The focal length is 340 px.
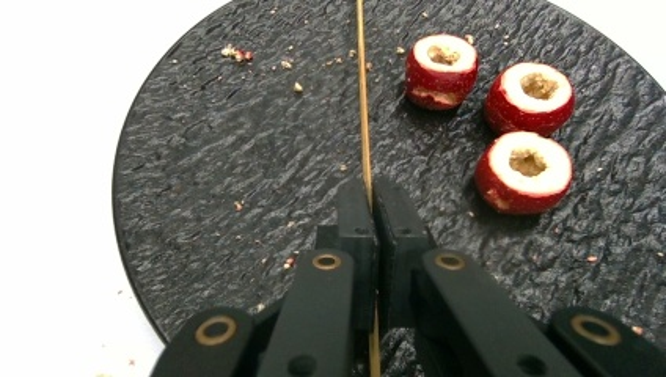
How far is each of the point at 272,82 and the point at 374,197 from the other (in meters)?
0.079

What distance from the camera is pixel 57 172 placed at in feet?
0.456

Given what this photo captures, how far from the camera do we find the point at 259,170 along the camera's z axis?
4.94 inches

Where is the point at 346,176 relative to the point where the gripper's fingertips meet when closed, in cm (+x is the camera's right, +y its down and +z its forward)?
(-0.5, -1.2, 1.5)

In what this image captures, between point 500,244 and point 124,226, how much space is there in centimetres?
12.1

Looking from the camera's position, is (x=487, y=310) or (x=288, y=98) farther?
(x=288, y=98)

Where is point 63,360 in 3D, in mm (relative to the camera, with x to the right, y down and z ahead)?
(-85, 54, 106)

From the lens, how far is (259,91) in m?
0.144

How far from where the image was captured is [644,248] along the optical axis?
0.109 metres

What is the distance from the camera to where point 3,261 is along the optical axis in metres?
0.121

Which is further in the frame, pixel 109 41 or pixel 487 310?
pixel 109 41

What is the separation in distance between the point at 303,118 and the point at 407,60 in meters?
0.049

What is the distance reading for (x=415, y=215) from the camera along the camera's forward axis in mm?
84

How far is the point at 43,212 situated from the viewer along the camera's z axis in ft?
0.427

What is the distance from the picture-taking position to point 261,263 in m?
0.107

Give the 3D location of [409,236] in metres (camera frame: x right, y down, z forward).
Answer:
(0.017, 0.011, 0.076)

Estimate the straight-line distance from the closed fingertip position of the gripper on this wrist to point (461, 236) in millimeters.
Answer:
36

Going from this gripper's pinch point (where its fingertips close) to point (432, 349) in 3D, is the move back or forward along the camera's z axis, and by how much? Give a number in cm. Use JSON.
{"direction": "back", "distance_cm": 4.6}

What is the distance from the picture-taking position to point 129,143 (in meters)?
0.118

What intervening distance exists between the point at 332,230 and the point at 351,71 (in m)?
0.091

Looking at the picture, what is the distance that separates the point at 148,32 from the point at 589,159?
217 millimetres

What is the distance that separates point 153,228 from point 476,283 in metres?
0.093

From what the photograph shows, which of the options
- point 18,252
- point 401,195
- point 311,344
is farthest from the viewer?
point 18,252

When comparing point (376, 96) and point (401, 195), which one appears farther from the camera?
point (376, 96)

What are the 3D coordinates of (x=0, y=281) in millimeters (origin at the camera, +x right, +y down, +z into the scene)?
(-115, 32, 117)

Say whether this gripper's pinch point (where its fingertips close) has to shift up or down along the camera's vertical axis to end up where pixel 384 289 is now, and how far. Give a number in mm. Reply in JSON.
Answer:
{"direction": "down", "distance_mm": 17}

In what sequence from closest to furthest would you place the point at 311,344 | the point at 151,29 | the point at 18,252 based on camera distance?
the point at 311,344 < the point at 18,252 < the point at 151,29
